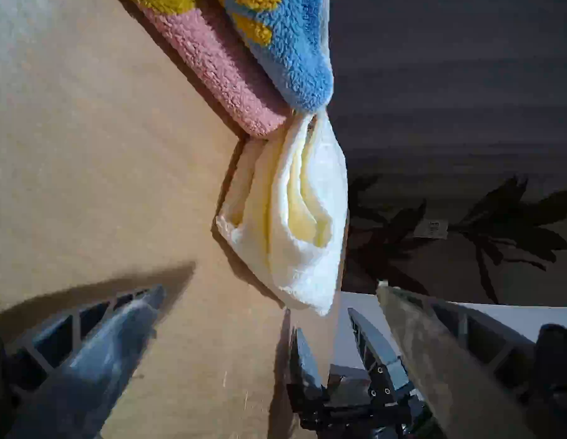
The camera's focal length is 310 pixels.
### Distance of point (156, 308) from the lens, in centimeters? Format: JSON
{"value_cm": 10.3}

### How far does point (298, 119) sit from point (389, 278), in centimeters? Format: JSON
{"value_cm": 120.3}

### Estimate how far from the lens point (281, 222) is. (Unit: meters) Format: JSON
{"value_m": 0.178}

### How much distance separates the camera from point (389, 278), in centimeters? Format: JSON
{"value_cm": 128.1}

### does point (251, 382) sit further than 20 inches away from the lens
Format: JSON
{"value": false}

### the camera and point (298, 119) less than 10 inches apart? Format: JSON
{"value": true}

